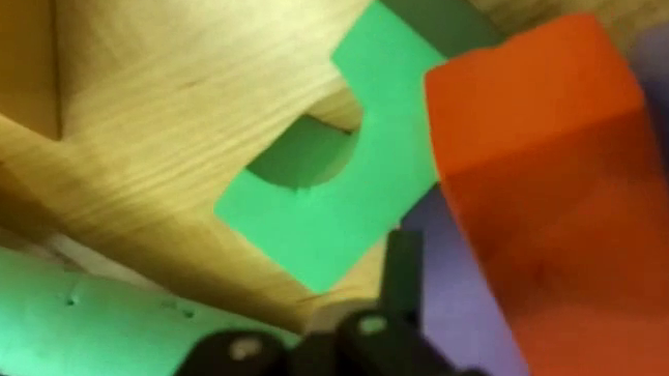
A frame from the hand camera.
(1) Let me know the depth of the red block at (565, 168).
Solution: 12.2 cm
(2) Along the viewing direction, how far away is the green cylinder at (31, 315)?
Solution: 23.9 cm
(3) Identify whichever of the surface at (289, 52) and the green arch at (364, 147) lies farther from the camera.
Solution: the surface at (289, 52)
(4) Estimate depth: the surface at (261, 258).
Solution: 25.1 cm
